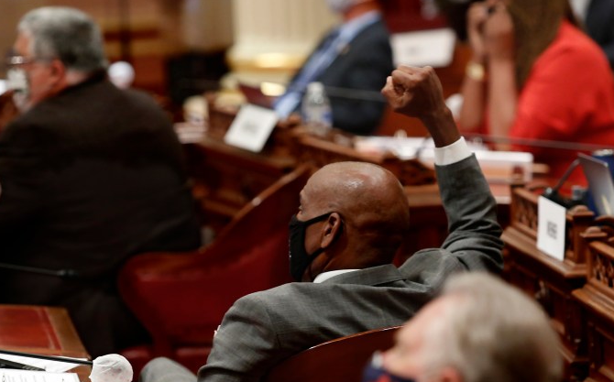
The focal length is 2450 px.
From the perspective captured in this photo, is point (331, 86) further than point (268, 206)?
Yes

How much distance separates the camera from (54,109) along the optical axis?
800 cm

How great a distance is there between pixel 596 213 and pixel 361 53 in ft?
15.9

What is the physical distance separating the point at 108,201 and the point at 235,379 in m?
3.85

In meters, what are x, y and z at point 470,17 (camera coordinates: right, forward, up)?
(0.62, 9.31, 0.66)

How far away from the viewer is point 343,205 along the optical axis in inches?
178

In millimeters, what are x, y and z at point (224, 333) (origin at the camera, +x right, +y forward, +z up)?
(-147, 4352, -254)

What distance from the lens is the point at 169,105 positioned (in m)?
12.1

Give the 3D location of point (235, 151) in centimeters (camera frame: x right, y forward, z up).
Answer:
(-27, 940, 15)

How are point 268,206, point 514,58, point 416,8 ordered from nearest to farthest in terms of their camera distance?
point 268,206 < point 514,58 < point 416,8

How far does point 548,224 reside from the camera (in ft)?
19.7

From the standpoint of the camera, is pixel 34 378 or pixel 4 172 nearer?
pixel 34 378

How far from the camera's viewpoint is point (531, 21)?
8747mm

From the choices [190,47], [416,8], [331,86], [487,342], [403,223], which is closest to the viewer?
[487,342]

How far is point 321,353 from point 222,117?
6037 millimetres

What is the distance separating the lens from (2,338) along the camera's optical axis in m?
5.50

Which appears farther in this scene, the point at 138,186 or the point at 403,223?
the point at 138,186

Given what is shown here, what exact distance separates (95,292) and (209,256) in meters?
0.49

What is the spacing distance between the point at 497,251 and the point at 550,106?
338 cm

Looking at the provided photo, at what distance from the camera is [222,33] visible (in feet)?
73.4

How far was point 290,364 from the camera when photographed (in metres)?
4.34

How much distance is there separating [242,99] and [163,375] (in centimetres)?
758

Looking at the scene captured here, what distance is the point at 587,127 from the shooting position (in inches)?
334
